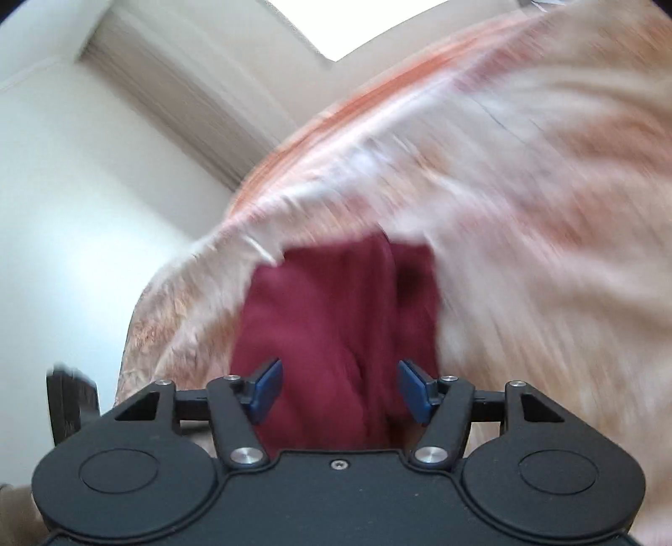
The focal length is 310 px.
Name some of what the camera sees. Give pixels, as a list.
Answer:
- garment (336, 319)

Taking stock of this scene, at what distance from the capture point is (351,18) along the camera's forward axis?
5.495 ft

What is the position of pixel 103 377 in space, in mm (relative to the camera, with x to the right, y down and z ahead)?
(-1159, 446, 1212)

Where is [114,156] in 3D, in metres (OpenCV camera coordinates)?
(-1.513, -0.885, 1.616)

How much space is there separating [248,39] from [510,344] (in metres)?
2.499

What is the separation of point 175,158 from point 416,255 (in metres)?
2.422

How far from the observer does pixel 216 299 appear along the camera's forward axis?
51.5 cm

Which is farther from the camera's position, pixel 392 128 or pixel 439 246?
pixel 392 128

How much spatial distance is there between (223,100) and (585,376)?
8.261 feet

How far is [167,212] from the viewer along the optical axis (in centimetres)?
188.6

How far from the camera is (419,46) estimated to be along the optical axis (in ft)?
5.572

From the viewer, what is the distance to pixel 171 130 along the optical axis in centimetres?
205.8

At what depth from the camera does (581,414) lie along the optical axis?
0.421ft

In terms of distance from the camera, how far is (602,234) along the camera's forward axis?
170mm

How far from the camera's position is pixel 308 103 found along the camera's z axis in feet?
6.871

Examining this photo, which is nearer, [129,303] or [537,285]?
[537,285]

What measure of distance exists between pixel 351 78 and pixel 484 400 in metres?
2.411

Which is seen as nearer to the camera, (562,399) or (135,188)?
(562,399)
